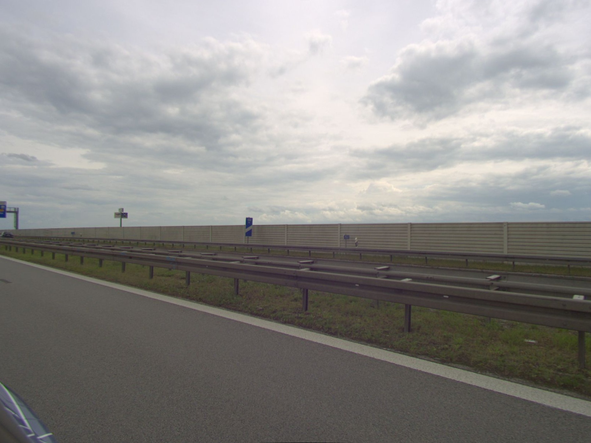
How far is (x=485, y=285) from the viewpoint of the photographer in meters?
5.90

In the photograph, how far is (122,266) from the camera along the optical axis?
13.6 meters

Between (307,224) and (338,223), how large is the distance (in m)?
2.81

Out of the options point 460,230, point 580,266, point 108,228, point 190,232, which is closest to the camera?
point 580,266

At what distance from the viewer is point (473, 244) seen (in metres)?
18.4

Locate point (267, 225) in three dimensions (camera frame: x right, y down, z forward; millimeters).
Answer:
(-2207, 258, 29243)

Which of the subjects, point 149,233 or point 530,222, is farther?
point 149,233

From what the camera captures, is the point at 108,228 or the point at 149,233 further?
the point at 108,228

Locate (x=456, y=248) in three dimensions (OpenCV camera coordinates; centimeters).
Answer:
(839, 135, 1895)

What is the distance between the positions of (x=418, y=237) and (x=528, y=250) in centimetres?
541

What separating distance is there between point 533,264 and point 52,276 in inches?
748

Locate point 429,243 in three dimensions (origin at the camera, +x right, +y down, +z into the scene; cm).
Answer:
(734, 120, 1996)

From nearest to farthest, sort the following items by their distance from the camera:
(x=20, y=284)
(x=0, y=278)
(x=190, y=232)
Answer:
1. (x=20, y=284)
2. (x=0, y=278)
3. (x=190, y=232)

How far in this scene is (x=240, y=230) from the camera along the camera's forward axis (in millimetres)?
31530

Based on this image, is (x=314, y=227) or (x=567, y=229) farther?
(x=314, y=227)

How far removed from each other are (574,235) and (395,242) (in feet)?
27.9

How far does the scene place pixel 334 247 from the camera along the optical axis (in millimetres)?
24399

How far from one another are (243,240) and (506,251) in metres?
20.0

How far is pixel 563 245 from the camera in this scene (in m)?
15.8

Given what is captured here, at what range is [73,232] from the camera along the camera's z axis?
61276 mm

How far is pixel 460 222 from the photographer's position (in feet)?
61.7

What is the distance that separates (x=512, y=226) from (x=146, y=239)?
38.3m

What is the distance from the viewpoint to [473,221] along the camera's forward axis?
18380mm
